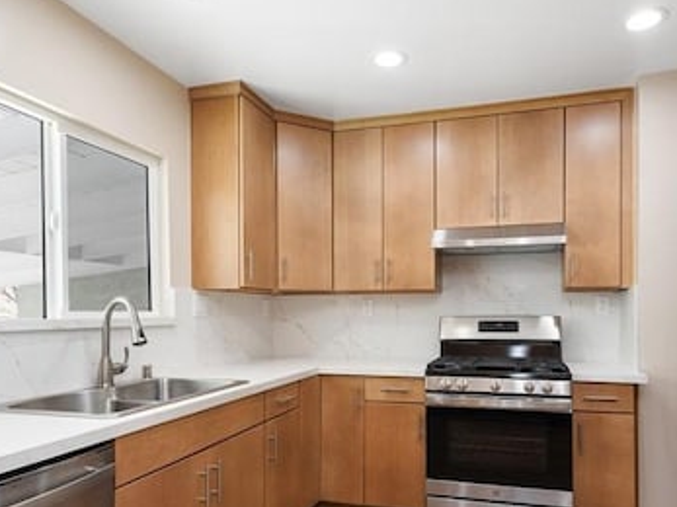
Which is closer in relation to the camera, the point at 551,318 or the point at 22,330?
the point at 22,330

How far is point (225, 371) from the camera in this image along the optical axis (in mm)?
2775

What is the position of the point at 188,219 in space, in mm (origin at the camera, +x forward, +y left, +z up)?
(3000, 820, 170)

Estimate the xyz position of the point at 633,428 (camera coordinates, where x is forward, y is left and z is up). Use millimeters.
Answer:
(2416, -1495, -885)

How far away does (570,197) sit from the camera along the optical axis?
2.90 meters

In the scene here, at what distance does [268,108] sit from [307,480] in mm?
2202

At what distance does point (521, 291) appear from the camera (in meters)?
3.20

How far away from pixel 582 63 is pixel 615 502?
2.22 metres

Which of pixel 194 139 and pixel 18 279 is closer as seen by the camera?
pixel 18 279

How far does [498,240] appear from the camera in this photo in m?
2.87

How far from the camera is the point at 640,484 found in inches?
96.6

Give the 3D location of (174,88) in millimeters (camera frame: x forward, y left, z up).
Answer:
(2947, 850, 851)

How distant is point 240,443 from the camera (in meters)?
2.17

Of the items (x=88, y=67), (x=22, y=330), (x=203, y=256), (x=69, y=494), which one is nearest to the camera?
(x=69, y=494)

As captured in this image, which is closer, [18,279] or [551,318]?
[18,279]

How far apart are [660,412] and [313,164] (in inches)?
96.9

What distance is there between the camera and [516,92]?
9.74 feet

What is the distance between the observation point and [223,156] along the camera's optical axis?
2997mm

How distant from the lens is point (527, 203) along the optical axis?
2.99 m

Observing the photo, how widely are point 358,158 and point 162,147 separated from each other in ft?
3.90

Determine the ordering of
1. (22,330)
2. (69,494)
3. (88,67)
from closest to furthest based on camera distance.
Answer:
1. (69,494)
2. (22,330)
3. (88,67)

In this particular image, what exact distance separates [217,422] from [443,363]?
1.34 m

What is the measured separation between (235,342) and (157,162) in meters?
1.14
